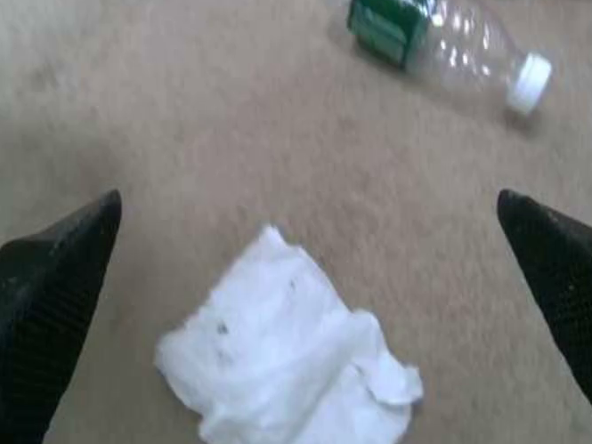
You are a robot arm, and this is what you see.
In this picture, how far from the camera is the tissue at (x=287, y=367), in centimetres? 22.2 centimetres.
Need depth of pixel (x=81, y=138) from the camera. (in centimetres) 29.6 centimetres.
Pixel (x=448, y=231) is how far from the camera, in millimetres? 276 millimetres.
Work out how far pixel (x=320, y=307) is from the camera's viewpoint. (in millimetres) 235 millimetres.
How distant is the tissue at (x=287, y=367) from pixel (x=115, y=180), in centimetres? 15.2 centimetres.
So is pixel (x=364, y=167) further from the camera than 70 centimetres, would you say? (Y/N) N.
